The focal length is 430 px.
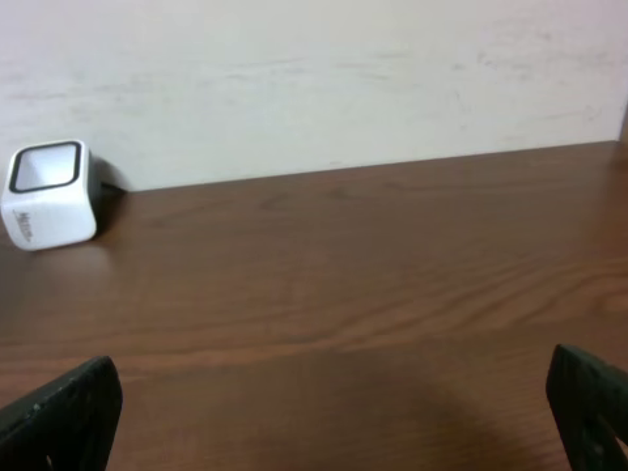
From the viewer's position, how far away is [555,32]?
529 millimetres

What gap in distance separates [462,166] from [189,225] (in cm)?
36.5

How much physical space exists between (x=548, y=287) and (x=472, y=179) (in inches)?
8.54

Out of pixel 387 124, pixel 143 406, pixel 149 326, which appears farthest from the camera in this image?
pixel 387 124

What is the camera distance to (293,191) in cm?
54.7

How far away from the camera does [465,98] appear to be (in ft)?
1.851

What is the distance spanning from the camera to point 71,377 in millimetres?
82

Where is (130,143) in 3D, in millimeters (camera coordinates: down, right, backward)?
(-122, -242, -565)

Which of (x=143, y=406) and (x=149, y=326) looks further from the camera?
(x=149, y=326)

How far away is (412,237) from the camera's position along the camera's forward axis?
433mm

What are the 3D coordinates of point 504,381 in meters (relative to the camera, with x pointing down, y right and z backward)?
(0.097, 0.126, -0.277)

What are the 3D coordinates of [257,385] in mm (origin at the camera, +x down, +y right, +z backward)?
(103, -39, -294)

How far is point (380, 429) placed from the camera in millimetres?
256

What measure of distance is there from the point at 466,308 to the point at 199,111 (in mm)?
407

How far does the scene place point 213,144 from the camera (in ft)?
1.882

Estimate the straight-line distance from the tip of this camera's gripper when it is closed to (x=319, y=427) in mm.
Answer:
187

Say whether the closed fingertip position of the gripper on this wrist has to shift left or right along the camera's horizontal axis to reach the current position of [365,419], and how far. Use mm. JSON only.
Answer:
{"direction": "right", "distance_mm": 30}

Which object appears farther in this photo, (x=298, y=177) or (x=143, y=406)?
(x=298, y=177)

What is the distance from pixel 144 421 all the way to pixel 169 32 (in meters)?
0.429

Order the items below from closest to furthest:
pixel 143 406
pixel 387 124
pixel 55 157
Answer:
pixel 143 406 < pixel 55 157 < pixel 387 124

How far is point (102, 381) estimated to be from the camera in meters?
0.088

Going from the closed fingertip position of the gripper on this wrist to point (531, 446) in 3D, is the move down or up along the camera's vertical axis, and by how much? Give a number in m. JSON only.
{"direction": "down", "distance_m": 0.086}

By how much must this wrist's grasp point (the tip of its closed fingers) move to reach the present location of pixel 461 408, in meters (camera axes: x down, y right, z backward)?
(0.074, 0.090, -0.168)

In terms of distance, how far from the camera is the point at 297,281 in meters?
0.388

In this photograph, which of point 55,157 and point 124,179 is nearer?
point 55,157

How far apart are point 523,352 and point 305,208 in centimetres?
28.8

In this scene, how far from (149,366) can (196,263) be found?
0.131 m
